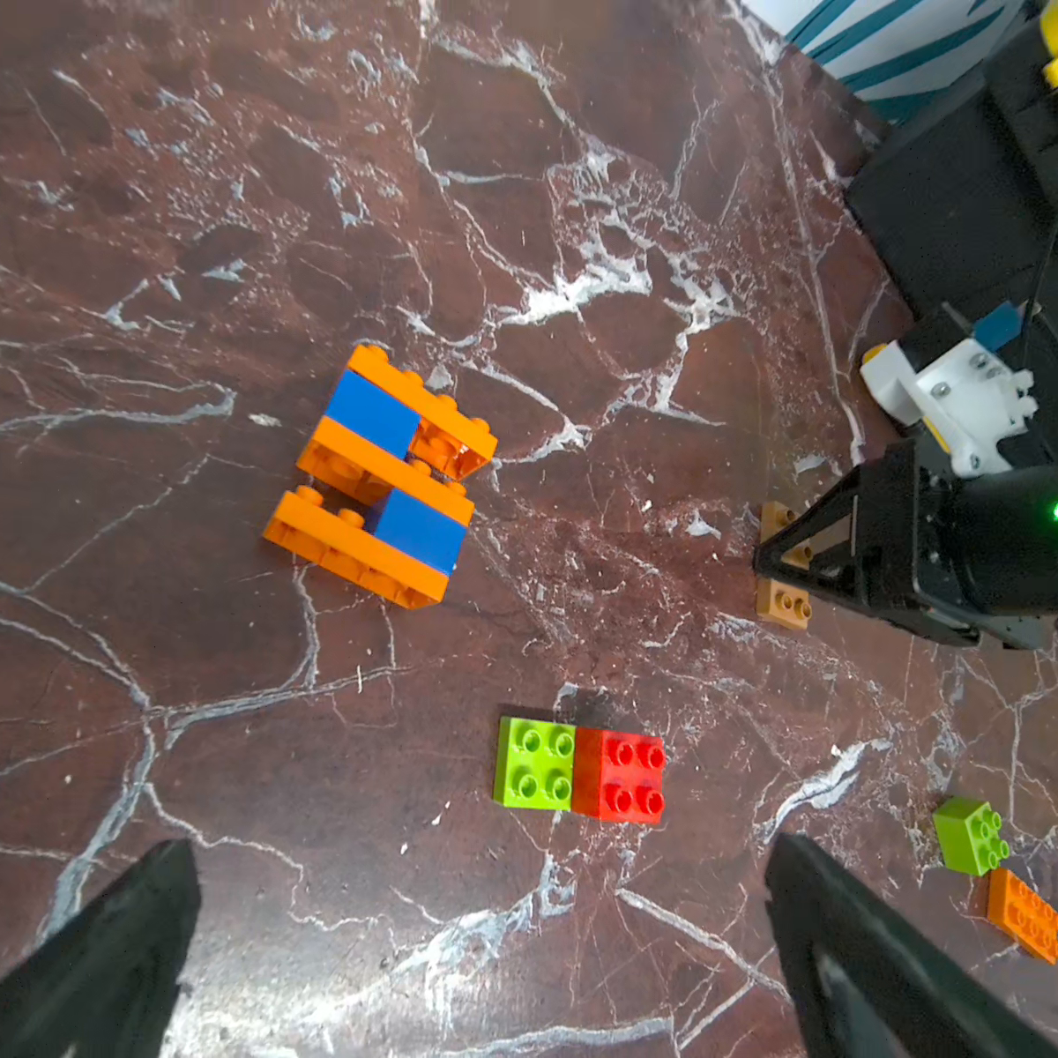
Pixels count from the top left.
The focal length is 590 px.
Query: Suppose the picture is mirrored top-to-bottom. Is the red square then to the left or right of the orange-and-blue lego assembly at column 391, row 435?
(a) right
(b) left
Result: a
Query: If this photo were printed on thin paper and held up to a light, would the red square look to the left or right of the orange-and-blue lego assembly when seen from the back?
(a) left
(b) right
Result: a
